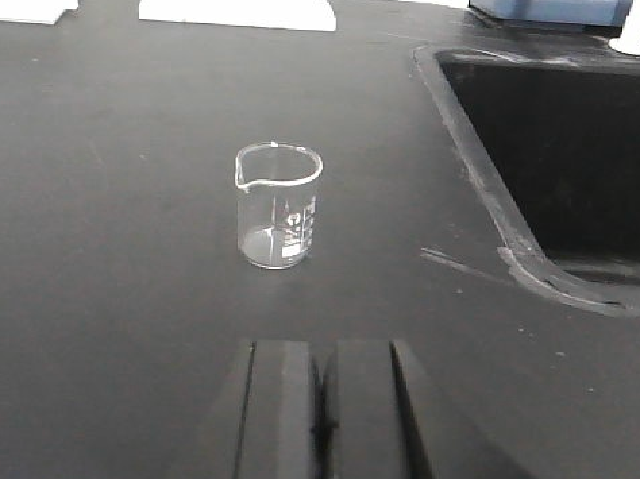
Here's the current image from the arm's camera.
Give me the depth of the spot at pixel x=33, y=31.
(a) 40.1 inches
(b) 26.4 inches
b
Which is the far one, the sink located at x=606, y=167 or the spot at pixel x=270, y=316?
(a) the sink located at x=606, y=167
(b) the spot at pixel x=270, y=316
a
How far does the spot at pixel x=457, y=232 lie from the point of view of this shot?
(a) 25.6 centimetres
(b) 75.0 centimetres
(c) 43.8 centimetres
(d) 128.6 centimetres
c
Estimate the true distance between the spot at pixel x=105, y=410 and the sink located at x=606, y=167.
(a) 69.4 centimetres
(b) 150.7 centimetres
a
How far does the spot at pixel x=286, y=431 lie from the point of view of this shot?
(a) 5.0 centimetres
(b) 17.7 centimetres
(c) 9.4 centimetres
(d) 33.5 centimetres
c
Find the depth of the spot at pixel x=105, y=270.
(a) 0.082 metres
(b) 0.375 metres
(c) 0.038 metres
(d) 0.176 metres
b
